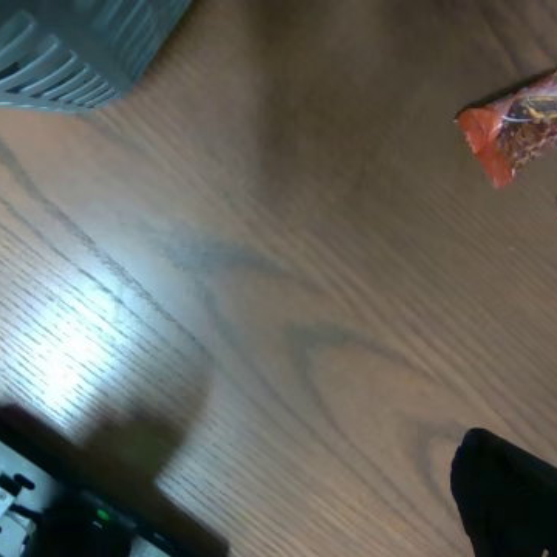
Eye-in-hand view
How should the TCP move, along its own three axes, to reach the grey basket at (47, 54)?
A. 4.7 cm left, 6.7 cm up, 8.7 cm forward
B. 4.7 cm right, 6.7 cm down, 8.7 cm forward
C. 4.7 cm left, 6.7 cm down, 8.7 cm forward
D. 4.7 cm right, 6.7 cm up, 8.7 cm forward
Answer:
A.
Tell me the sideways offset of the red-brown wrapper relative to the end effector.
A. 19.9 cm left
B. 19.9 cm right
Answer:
B.
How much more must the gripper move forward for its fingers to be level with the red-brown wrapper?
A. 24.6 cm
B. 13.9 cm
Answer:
A.
